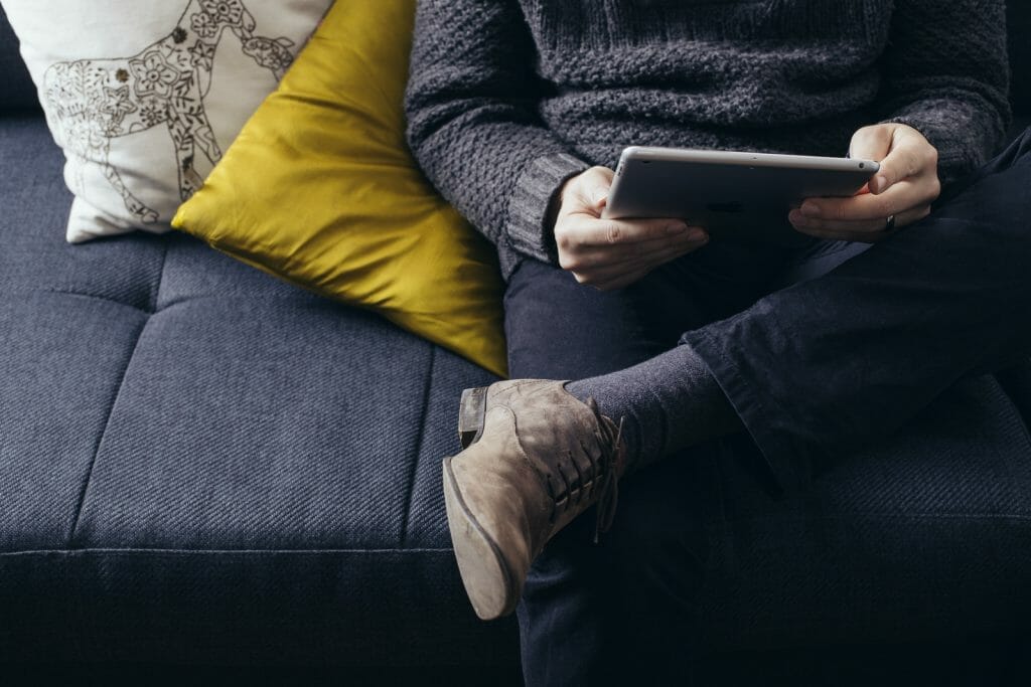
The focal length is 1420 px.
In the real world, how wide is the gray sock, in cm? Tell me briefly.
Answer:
Roughly 9.4 centimeters.
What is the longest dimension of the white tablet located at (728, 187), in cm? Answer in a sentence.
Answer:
I make the white tablet located at (728, 187) about 21.7 centimeters.
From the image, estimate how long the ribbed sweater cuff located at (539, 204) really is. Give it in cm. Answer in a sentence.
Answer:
It comes to about 9.9 centimeters.
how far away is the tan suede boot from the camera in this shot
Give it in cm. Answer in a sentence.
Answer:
Its depth is about 116.5 centimeters.
